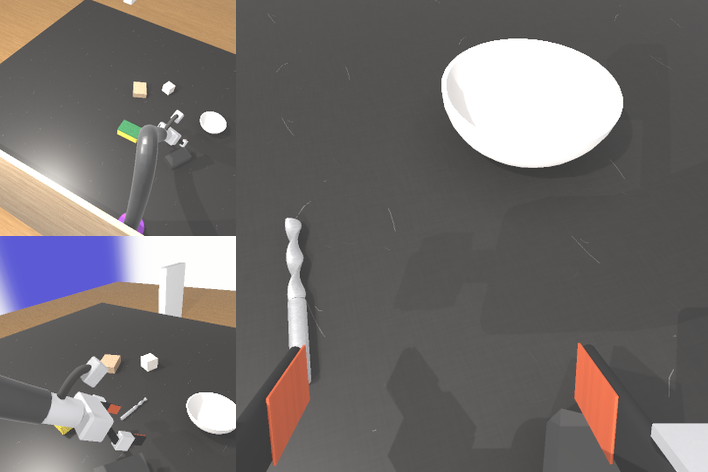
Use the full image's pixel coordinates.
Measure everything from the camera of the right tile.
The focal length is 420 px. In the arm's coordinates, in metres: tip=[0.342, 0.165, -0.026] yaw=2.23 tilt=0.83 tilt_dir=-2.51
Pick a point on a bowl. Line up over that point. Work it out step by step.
Bowl: at (530, 101)
Going straight down, the gripper lands at: (438, 411)
Offset right in the image ≈ 0.068 m
Offset up in the image ≈ 0.213 m
Image right, in the arm's axes = (cos(yaw), sin(yaw)) = (cos(2.23), sin(2.23)) = (-0.612, 0.790)
Image up, in the arm's axes = (-sin(yaw), cos(yaw)) = (-0.790, -0.612)
Move = offset right · image right + offset up · image up = 0.068 · (-0.612, 0.790) + 0.213 · (-0.790, -0.612) = (-0.210, -0.077) m
New position = tip + move = (0.342, 0.165) + (-0.210, -0.077) = (0.132, 0.088) m
Length of the move = √((-0.210)² + (-0.077)²) = 0.224 m
Lined up to begin with (within 0.02 m)? 0.224 ≥ 0.02, so no
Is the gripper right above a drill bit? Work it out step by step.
Drill bit: at (296, 292)
Going straight down, the gripper lands at: (438, 411)
Offset right in the image ≈ -0.071 m
Offset up in the image ≈ 0.055 m
Image right, in the arm's axes = (cos(yaw), sin(yaw)) = (cos(2.23), sin(2.23)) = (-0.612, 0.790)
Image up, in the arm's axes = (-sin(yaw), cos(yaw)) = (-0.790, -0.612)
Move = offset right · image right + offset up · image up = -0.071 · (-0.612, 0.790) + 0.055 · (-0.790, -0.612) = (0.000, -0.090) m
New position = tip + move = (0.342, 0.165) + (0.000, -0.090) = (0.342, 0.075) m
Length of the move = √(0.000² + (-0.090)²) = 0.090 m
Lined up (within 0.02 m)? 0.090 ≥ 0.02, so no
